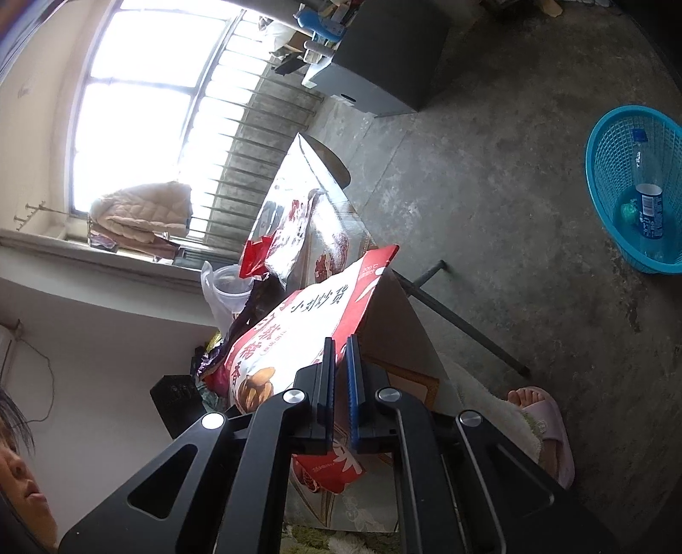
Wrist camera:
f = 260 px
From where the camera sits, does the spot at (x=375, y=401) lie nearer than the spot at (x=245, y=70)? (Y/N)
Y
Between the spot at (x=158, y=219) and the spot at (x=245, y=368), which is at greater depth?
the spot at (x=158, y=219)
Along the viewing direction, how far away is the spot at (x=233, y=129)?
about 188 cm
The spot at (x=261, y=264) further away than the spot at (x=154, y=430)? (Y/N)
N
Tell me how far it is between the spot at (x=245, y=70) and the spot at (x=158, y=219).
about 143 cm
